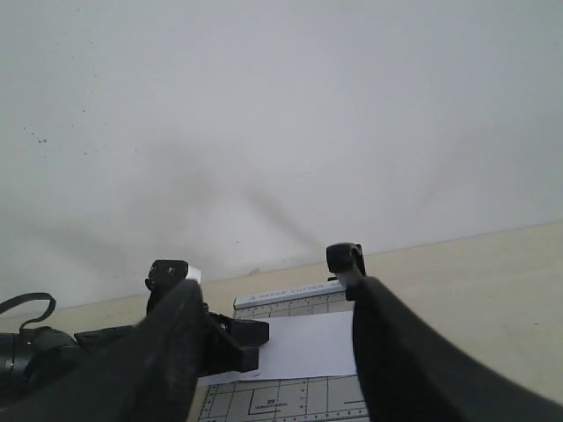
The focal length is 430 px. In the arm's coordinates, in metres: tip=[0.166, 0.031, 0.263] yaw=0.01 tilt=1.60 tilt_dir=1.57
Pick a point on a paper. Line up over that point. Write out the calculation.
Paper: at (310, 346)
Where the gripper would land: below the picture
Gap right in the picture ≈ -0.031 m
Gap up in the picture ≈ 0.310 m
Picture right, in the arm's axes = (cos(yaw), sin(yaw)) = (cos(0.01), sin(0.01)) = (1.000, 0.010)
Picture up, in the arm's axes = (-sin(yaw), cos(yaw)) = (-0.010, 1.000)
Move = gap right · picture right + gap up · picture up = -0.031 · (1.000, 0.010) + 0.310 · (-0.010, 1.000) = (-0.034, 0.310) m
Target = tip + move = (0.166, 0.031) + (-0.034, 0.310) = (0.132, 0.341) m
Length of the move = √((-0.034)² + 0.310²) = 0.312 m
Lined up before moving (within 0.02 m)? 0.312 ≥ 0.02, so no
